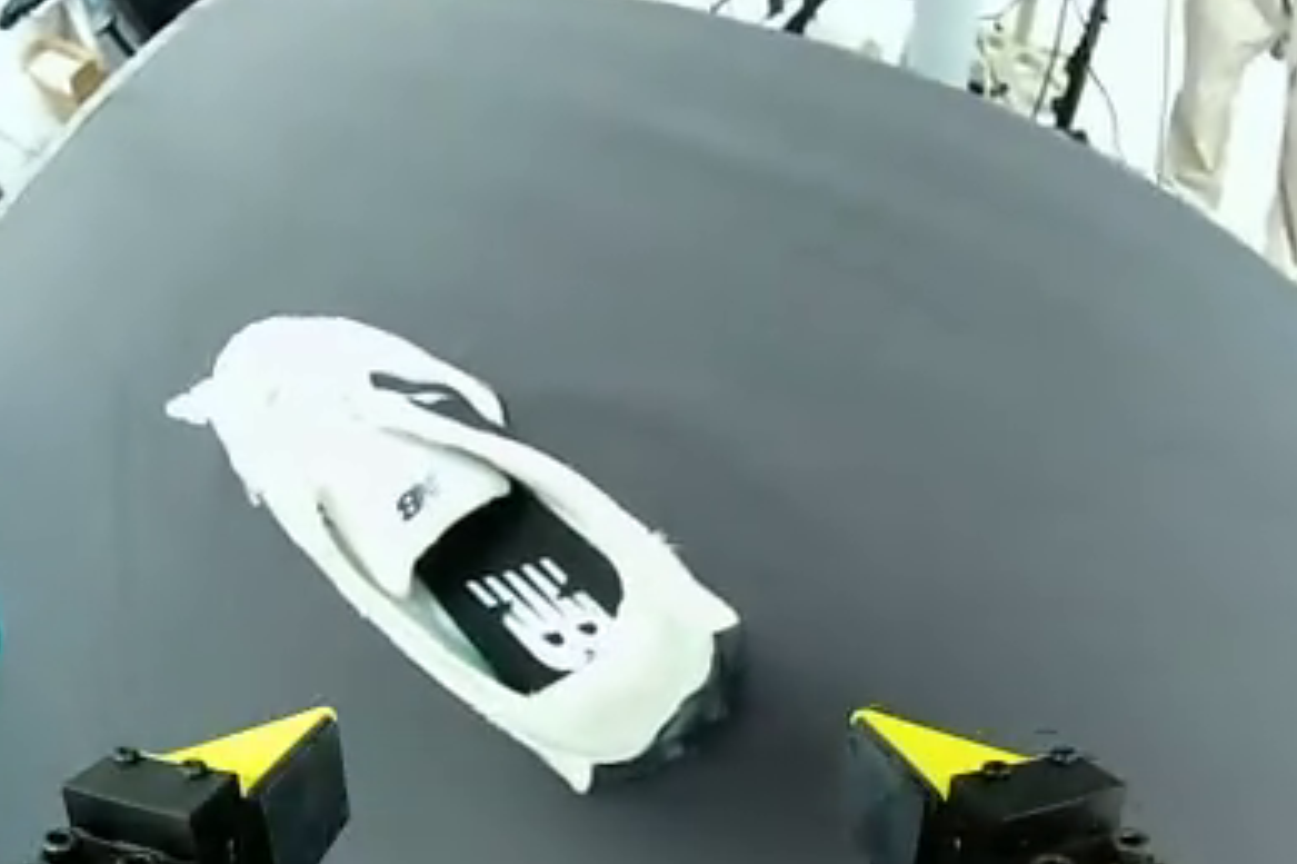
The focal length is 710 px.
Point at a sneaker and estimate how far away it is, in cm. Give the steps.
Position in the image: (548, 608)
Endpoints: (384, 632), (541, 451)
Apparent size = √((541 - 384)² + (632 - 451)²) = 240 px
Physical size ≈ 8.1 cm
Depth = focal length × physical size / apparent size = 710 × 8.1 / 240 = 24.0 cm
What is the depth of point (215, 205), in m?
0.48
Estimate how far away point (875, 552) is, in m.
0.27
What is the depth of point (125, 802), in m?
0.06
